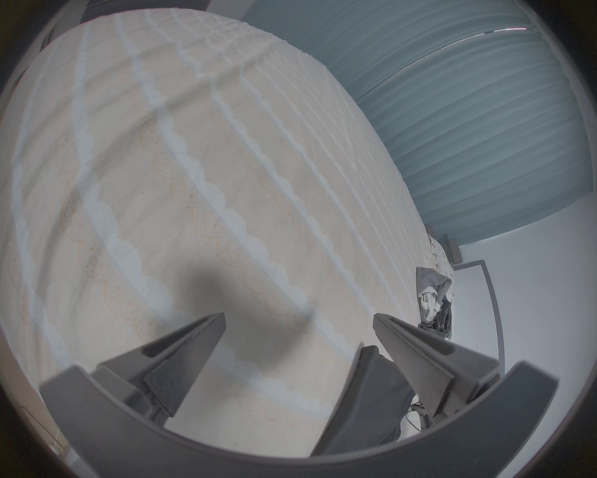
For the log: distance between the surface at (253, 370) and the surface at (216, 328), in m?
0.053

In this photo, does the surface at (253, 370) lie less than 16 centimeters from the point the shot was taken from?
yes

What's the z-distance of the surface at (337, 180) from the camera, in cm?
25.8

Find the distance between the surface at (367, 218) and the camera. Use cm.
29.6

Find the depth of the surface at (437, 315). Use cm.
40.0

